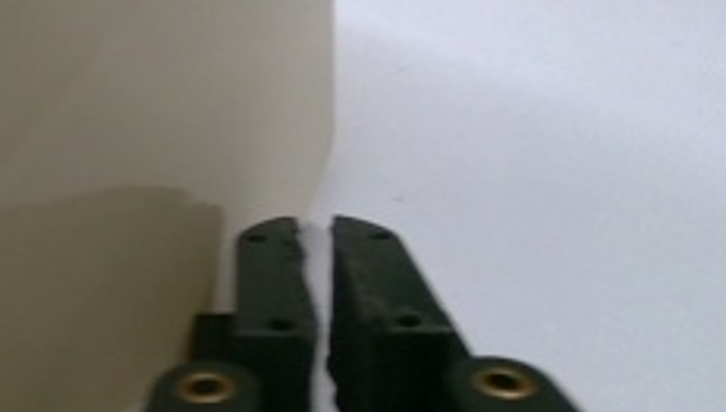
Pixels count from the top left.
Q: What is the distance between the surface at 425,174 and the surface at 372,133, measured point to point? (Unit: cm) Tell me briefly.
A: About 2.3 centimetres.
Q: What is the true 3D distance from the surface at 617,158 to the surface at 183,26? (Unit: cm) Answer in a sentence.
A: I'd say 14.8 centimetres.
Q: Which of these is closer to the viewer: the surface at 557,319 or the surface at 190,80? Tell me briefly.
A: Closer: the surface at 190,80
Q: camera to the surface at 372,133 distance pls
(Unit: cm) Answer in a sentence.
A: It's roughly 21.1 centimetres from the lens.
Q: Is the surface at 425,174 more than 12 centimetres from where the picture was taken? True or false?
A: True.
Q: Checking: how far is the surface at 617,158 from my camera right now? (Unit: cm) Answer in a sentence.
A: The depth is 20.5 centimetres.
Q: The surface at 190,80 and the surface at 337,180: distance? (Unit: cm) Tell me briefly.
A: Estimated: 10.2 centimetres.
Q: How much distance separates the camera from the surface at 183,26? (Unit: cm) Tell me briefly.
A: 9.2 centimetres from the camera.
